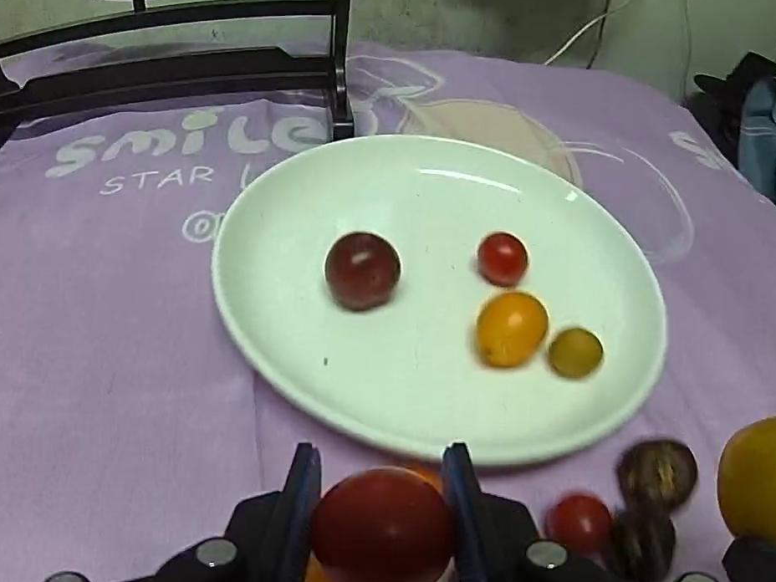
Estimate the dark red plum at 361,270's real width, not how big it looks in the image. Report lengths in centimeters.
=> 3.8 cm
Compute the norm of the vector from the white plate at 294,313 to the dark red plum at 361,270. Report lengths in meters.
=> 0.044 m
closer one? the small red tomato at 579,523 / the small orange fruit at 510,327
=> the small red tomato
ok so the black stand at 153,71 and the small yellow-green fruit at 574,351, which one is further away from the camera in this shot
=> the black stand
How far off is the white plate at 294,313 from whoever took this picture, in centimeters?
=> 26.9 cm
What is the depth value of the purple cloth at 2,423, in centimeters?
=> 20.7 cm
